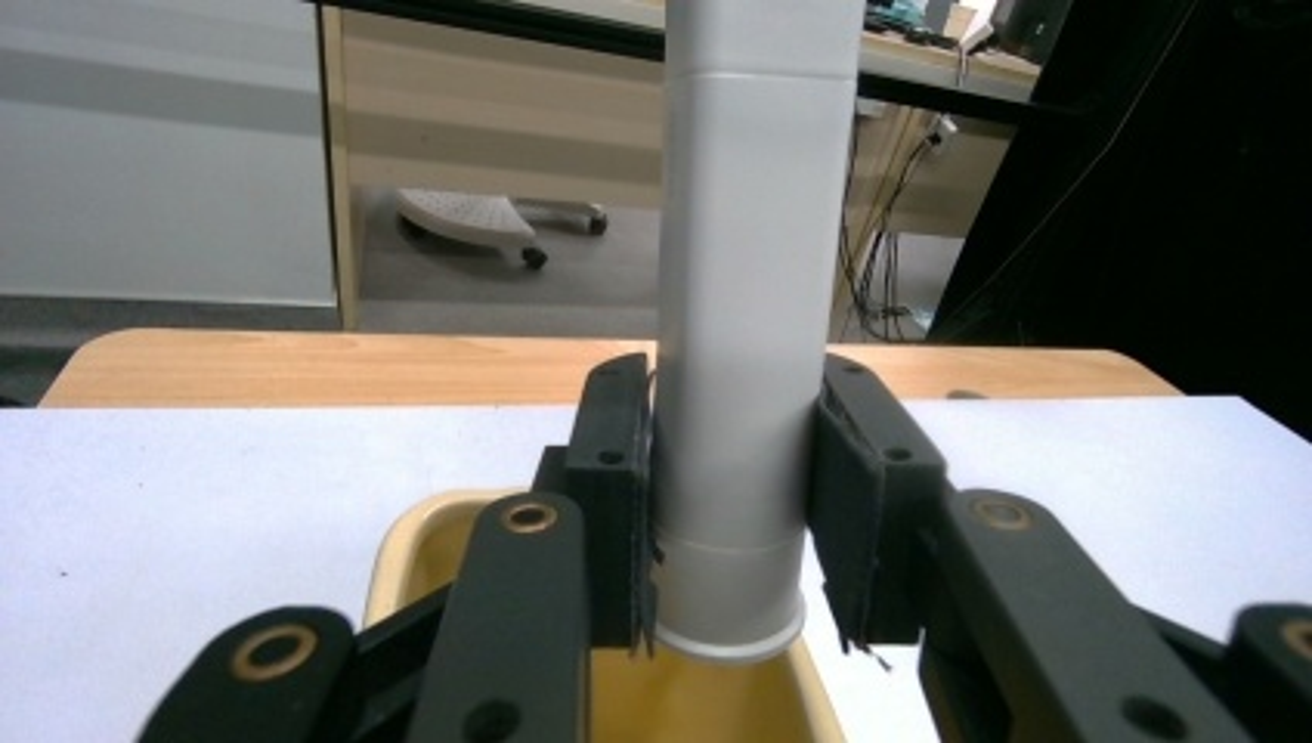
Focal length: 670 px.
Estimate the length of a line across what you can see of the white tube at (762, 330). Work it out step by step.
True span ≈ 2.1 cm
Opposite edges: (660, 327), (824, 332)
Apparent span = √((824 − 660)² + (332 − 327)²) = 164 px
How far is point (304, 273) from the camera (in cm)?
126.7
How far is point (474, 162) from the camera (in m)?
1.288
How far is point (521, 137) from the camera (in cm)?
128.6
